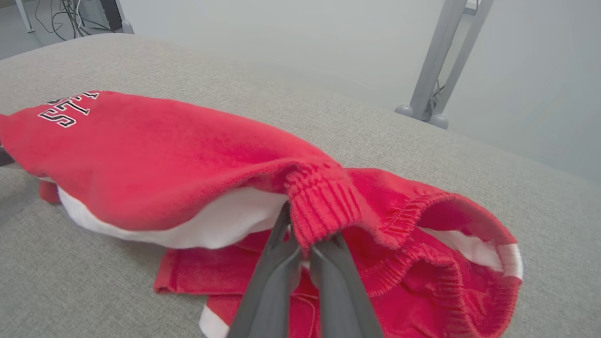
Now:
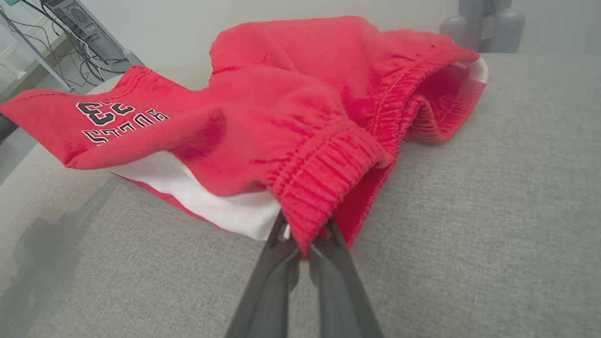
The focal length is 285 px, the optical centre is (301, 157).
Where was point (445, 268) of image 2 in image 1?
hidden
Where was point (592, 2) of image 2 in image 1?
[491, 126]
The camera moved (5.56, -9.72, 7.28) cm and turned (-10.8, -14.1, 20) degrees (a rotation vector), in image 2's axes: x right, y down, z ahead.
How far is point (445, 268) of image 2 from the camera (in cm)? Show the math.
In image 1: hidden, so can't triangulate
Depth by eye ≈ 14.6 cm
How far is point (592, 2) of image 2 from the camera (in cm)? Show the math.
In image 1: (491, 126)
Lens distortion: too large to triangulate
Depth by eye ≈ 34.8 cm
